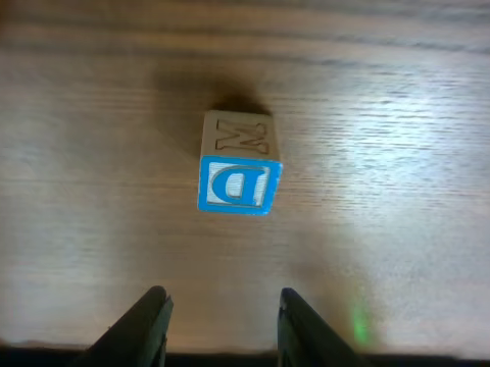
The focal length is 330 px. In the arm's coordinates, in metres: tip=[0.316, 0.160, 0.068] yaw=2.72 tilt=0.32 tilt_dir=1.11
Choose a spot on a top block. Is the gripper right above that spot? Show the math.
Top block: at (240, 156)
Where the gripper would land: (222, 190)
Error right in the image: about 0.007 m
Error up in the image: about 0.017 m
Image right, in the arm's axes = (cos(yaw), sin(yaw)) = (cos(2.72), sin(2.72)) = (-0.912, 0.409)
Image up, in the arm's axes = (-sin(yaw), cos(yaw)) = (-0.409, -0.912)
Move = error right * image right + error up * image up = 0.007 * (-0.912, 0.409) + 0.017 * (-0.409, -0.912) = (-0.013, -0.013) m
Goal = tip + move = (0.316, 0.160) + (-0.013, -0.013) = (0.303, 0.147) m
Distance to move = sqrt((-0.013)^2 + (-0.013)^2) = 0.018 m
Lined up (within 0.02 m)? 0.018 < 0.02, so yes
